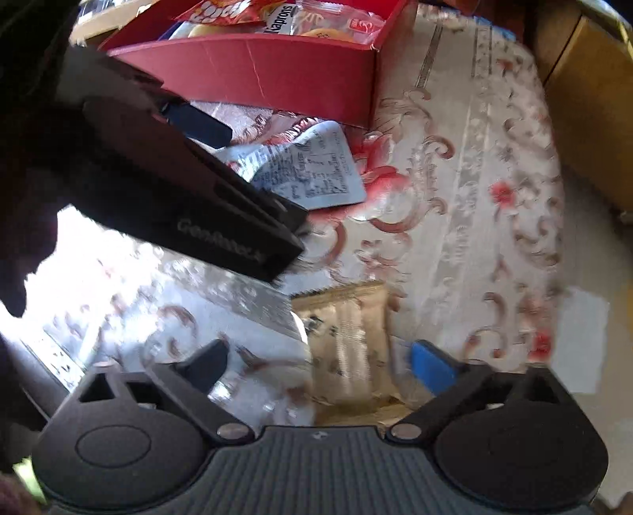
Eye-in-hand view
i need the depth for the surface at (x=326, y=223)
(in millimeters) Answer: 170 millimeters
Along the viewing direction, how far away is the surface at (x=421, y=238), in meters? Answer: 0.163 meters
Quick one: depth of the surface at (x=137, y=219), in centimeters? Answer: 6.0 centimeters
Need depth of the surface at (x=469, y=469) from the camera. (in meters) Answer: 0.041 meters
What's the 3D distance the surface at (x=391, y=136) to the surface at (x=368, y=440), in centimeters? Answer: 18.6 centimeters
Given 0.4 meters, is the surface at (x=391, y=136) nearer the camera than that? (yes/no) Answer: yes
